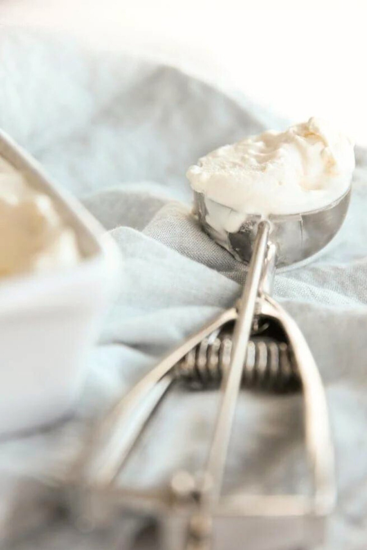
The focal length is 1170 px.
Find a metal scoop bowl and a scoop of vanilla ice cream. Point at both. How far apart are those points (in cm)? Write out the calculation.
Metal scoop bowl: at (283, 231), depth ≈ 39.9 cm
Scoop of vanilla ice cream: at (276, 172), depth ≈ 39.3 cm
Offset across the image ≈ 2.0 cm
Depth offset = 39.9 - 39.3 = 0.6 cm
Distance = √(offset across the image² + depth offset²) = √(2.0² + 0.6²) = 2.1 cm
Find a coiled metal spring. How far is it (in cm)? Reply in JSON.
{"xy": [255, 368], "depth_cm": 32.6}
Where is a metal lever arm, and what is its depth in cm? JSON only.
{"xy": [134, 415], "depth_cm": 30.4}
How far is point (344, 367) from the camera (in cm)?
33.9
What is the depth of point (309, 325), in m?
0.35
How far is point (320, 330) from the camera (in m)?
0.35
